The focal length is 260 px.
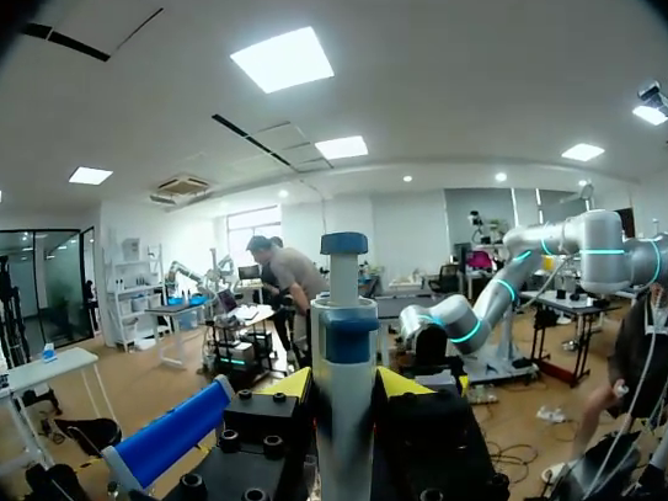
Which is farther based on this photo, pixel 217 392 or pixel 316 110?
pixel 316 110

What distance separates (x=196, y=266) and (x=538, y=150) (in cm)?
691.8

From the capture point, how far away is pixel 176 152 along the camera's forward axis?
2561mm

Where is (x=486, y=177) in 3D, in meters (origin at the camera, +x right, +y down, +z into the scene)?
(2.859, -1.438, 4.225)

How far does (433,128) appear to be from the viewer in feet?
8.901

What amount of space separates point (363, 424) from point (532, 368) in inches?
104.86

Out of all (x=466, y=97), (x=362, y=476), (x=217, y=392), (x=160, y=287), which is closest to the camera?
(x=362, y=476)

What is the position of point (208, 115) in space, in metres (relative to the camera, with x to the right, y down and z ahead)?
(-1.175, -1.292, 2.015)

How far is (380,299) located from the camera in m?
2.581

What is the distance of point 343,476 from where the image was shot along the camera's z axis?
74 millimetres

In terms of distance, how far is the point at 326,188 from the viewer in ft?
16.035

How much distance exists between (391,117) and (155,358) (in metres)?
4.295

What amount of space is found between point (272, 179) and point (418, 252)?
3.198m

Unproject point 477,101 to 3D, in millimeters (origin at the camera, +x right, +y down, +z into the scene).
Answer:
(1379, -1502, 1978)

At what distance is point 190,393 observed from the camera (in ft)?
6.714

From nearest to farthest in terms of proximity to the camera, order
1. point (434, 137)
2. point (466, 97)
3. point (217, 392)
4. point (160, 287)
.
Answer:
point (217, 392)
point (466, 97)
point (434, 137)
point (160, 287)

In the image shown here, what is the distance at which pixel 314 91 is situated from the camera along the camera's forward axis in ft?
6.466

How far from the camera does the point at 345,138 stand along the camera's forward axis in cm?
296.1

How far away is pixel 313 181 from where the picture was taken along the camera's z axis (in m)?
4.396

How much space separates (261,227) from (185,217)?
182.9 centimetres

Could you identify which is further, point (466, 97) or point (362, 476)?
point (466, 97)

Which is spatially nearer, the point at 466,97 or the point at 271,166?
the point at 466,97

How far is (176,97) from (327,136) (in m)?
1.777
